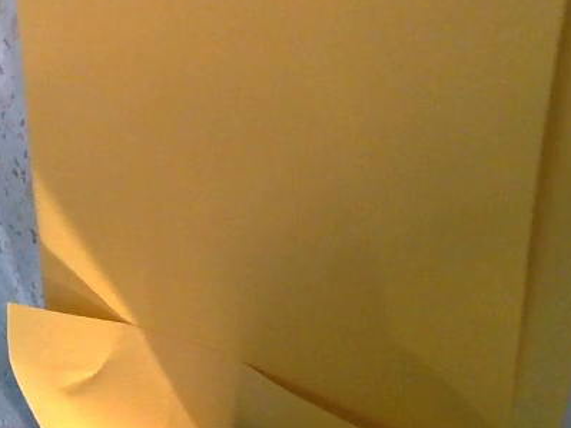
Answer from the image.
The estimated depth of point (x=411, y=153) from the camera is 63mm.
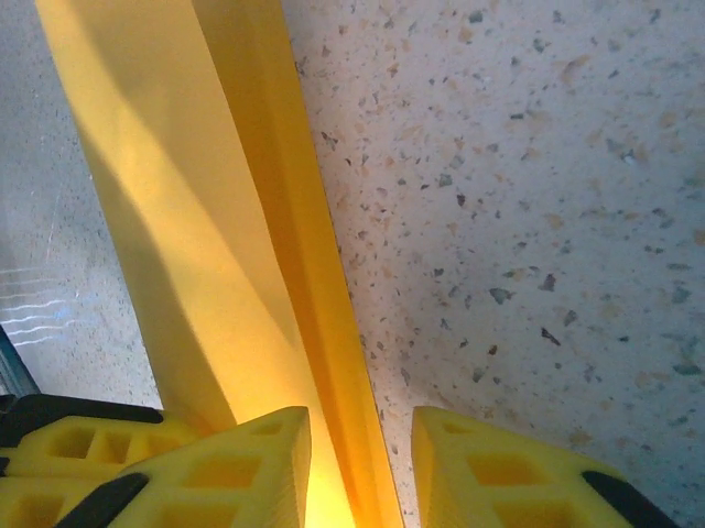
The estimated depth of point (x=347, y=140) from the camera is 110mm.
